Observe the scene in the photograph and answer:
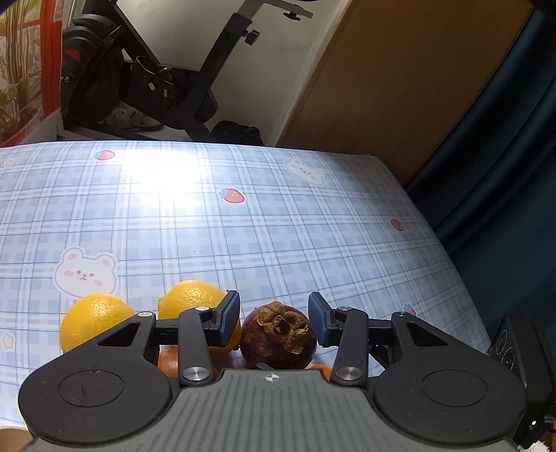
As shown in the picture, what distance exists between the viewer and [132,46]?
0.595 meters

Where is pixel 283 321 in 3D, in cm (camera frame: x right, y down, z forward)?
(0.6, 5.2, 15.1)

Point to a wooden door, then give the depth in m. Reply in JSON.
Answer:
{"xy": [400, 87], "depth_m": 0.392}

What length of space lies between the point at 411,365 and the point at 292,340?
0.317 ft

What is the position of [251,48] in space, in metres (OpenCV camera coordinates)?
(-0.086, -0.747, 0.835)

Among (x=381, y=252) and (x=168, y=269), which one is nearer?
(x=168, y=269)

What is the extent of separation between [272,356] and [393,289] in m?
0.218

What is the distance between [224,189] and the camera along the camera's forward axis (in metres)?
0.298

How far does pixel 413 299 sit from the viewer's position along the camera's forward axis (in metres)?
0.300

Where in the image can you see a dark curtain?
(504,156)

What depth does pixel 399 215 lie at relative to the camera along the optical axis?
0.403 metres

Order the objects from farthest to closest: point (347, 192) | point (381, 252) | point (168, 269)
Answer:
point (347, 192) > point (381, 252) > point (168, 269)

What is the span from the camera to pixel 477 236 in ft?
1.364

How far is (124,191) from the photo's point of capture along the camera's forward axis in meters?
0.246

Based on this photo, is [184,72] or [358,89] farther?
[184,72]

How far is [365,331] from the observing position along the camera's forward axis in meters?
0.081

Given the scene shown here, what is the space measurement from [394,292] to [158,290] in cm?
26.8

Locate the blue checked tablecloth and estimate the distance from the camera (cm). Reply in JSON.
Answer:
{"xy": [278, 226], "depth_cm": 29.3}

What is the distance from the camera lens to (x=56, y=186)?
21.3 centimetres

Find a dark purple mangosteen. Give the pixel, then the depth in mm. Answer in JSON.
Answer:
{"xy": [278, 337], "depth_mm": 146}

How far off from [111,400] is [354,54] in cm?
51.6
